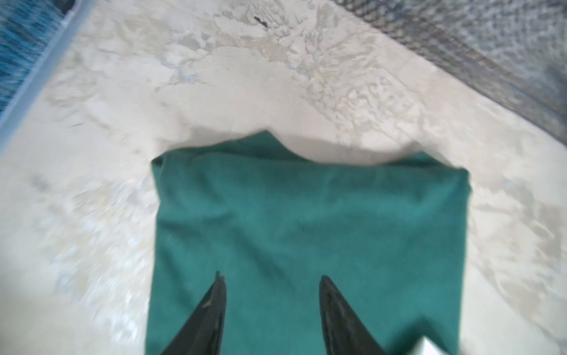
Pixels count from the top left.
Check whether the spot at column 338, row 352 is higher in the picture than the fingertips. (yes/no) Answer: no
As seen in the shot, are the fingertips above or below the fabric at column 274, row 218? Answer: below
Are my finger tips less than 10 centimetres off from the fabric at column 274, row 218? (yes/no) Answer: yes
